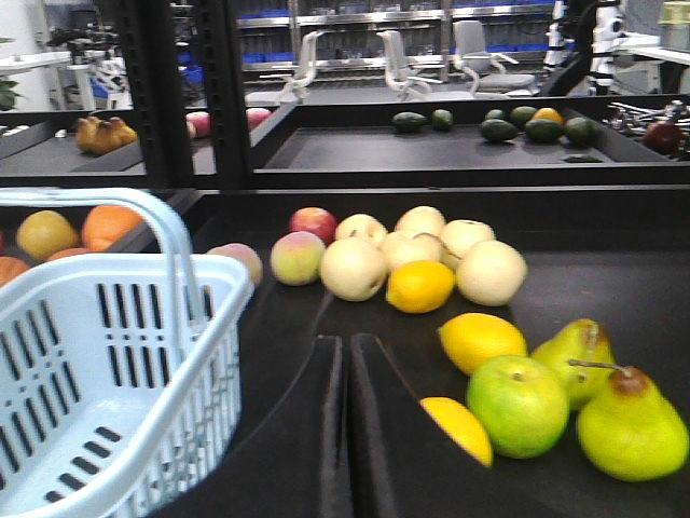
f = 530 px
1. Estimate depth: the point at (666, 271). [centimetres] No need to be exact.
74 centimetres.
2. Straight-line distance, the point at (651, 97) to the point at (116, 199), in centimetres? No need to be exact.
166 centimetres.
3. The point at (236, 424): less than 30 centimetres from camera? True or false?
False.
